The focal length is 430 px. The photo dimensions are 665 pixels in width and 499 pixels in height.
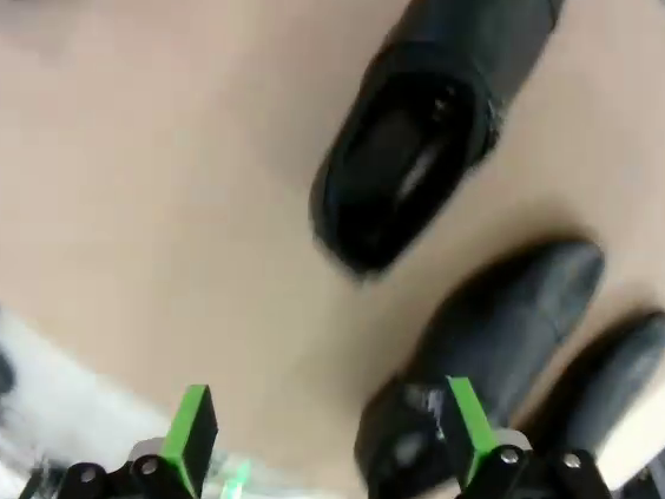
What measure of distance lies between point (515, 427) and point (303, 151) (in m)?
0.334

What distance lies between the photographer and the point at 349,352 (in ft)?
1.189

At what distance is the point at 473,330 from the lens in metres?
0.291

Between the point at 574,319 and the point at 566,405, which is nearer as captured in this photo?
the point at 574,319

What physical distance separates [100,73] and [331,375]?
325mm

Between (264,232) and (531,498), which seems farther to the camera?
(264,232)

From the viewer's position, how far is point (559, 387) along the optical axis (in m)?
0.346

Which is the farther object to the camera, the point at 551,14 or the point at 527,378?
the point at 527,378

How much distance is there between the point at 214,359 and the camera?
15.17 inches

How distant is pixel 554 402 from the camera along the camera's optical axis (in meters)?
0.345

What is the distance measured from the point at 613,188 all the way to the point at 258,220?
273 mm

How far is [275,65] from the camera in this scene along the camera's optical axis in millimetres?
269

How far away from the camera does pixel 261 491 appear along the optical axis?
0.648 meters

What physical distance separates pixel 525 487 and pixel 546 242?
0.819ft

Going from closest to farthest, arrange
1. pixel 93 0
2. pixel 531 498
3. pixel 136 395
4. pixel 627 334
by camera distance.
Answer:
1. pixel 531 498
2. pixel 93 0
3. pixel 627 334
4. pixel 136 395

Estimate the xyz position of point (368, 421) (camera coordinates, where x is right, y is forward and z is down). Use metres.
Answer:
(0.032, 0.348, 0.148)

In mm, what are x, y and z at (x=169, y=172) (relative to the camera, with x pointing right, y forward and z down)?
(-126, 311, -60)

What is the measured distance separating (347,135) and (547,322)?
0.642 feet

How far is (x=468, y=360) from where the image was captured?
28.6 cm

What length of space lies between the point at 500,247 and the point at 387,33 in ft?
0.566

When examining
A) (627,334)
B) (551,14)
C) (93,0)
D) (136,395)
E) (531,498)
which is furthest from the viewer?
(136,395)

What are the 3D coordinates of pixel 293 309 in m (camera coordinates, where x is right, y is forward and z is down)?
(-0.033, 0.351, 0.050)

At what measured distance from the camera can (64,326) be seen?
1.305ft
